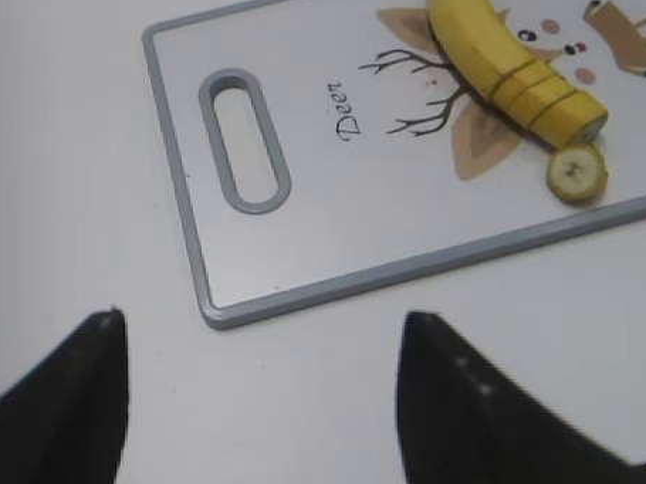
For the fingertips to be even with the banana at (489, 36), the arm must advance 0.299 metres.
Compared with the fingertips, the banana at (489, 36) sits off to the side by 0.134 metres right.
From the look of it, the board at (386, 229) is 0.373 metres from the camera.
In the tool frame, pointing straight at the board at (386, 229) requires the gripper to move down.
